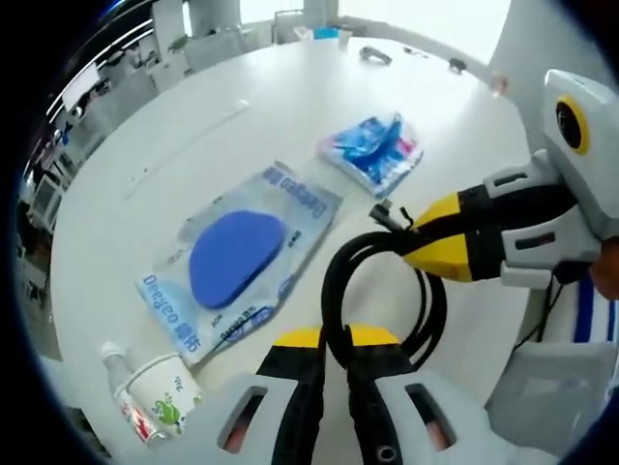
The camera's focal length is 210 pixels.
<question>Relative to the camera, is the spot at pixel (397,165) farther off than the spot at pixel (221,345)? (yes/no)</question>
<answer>yes</answer>
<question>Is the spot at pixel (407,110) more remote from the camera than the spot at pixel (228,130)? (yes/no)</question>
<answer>yes</answer>
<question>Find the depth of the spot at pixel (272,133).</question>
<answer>Maybe 27.7 centimetres.</answer>
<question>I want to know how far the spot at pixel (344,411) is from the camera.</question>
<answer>It's roughly 13.2 centimetres from the lens.</answer>
